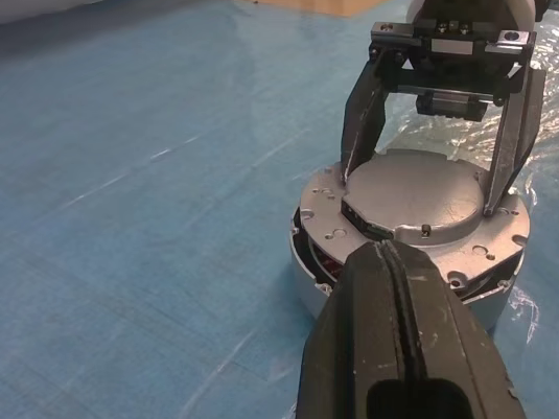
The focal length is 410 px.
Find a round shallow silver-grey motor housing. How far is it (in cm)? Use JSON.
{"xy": [419, 199], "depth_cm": 15.9}
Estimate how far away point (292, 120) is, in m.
0.329
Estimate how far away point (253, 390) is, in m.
0.158
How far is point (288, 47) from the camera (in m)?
0.469
